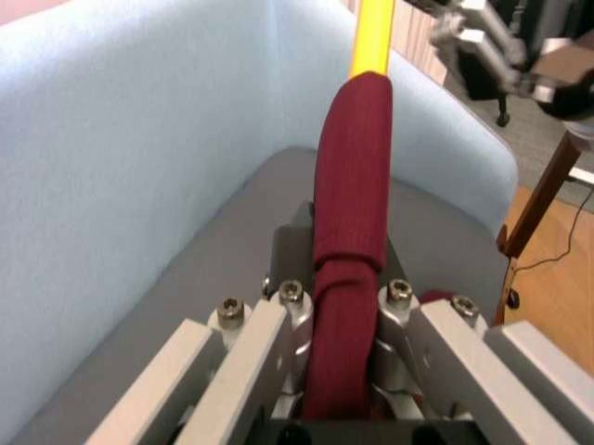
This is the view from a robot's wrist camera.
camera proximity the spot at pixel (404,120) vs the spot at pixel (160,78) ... The spot at pixel (160,78)
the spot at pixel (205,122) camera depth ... 0.64 meters
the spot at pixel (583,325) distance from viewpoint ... 0.95 meters
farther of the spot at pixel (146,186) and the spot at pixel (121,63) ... The spot at pixel (146,186)
